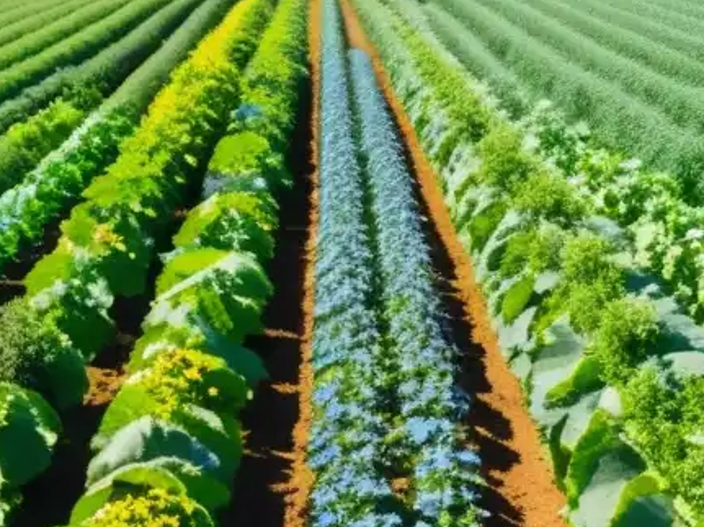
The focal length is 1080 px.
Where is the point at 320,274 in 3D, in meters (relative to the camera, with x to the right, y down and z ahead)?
(-0.36, 0.12, 12.67)

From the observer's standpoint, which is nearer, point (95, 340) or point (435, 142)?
point (95, 340)

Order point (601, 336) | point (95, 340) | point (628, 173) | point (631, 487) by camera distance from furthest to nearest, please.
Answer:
point (628, 173)
point (95, 340)
point (601, 336)
point (631, 487)

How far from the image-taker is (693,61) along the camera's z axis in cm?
2299

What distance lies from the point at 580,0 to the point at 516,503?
1212 inches

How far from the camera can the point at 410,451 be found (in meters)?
9.24

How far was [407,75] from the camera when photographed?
24404 millimetres

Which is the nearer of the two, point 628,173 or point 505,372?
point 505,372

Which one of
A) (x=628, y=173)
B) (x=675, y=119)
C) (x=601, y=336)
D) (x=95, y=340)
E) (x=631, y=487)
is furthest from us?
(x=675, y=119)

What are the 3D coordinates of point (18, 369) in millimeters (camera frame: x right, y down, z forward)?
(-2913, 914, 9620)

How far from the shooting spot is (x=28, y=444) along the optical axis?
874cm

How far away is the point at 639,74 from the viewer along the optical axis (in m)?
21.7

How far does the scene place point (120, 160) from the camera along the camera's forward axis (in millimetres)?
16177

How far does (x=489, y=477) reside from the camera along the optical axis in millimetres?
9462

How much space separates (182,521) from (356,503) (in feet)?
4.19

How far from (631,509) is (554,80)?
16.5 metres

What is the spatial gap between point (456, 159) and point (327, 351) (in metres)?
7.18

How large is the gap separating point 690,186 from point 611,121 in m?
3.94

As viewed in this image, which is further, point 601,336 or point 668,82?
point 668,82

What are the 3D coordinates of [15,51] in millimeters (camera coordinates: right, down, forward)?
(-9050, -5730, 28840)

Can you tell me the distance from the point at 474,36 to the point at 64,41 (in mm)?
11921

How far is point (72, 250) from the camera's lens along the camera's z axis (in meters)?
12.4

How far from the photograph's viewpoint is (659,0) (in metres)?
35.1
